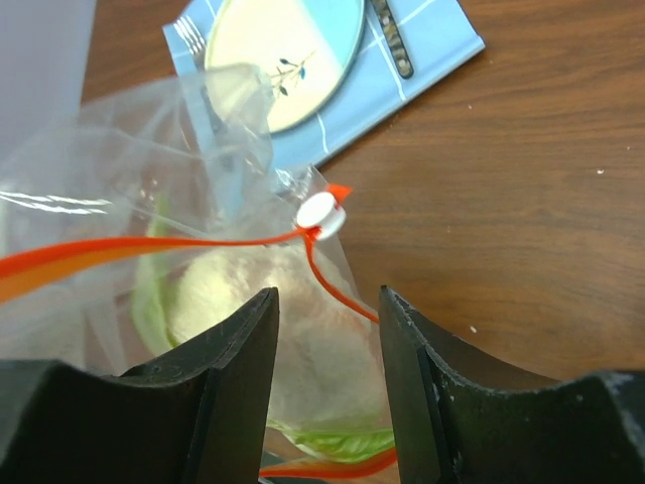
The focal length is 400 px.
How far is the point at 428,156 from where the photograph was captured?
32.9 centimetres

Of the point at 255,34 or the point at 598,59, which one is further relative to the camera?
the point at 255,34

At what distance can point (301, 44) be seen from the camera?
397mm

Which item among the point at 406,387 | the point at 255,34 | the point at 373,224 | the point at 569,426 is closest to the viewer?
the point at 569,426

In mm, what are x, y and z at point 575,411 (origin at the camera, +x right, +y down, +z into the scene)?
(22, 15, 35)

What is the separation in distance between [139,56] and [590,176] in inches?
23.07

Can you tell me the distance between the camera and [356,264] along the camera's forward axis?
1.164 feet

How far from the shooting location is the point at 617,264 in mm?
256

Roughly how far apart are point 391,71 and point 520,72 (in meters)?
0.106

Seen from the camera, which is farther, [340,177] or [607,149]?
[340,177]

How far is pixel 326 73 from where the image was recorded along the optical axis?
37.8 centimetres

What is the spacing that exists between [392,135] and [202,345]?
29.7cm

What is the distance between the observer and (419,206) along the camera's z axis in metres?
0.329

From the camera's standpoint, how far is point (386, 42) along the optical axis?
34.9 cm

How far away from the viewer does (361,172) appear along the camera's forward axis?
361 millimetres

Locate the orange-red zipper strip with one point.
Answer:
(151, 247)

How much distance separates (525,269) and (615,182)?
80 mm

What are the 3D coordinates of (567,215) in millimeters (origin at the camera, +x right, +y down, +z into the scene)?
(165, -23, 273)
